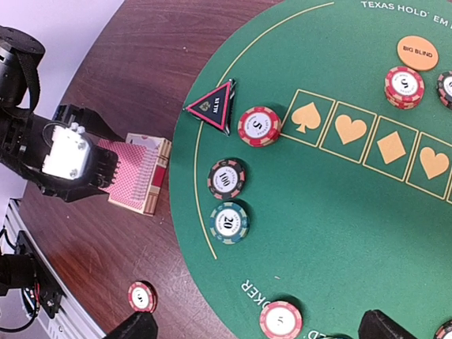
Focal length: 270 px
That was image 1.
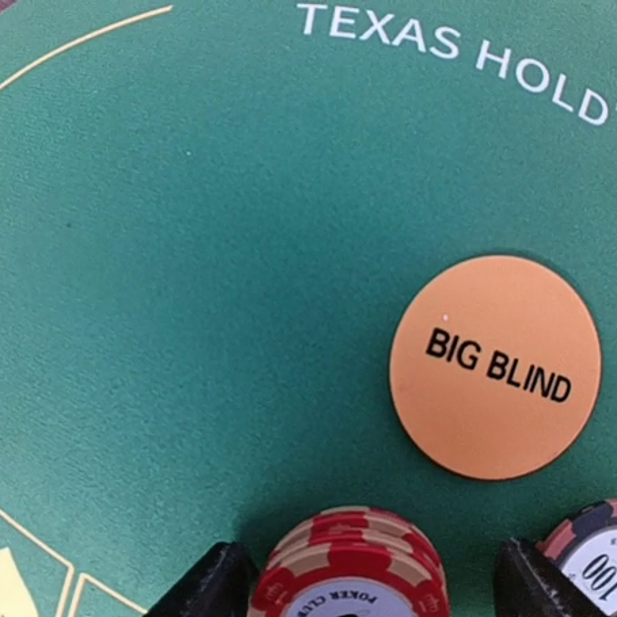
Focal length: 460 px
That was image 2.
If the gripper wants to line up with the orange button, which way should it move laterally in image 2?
Right.
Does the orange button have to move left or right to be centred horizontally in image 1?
Left.
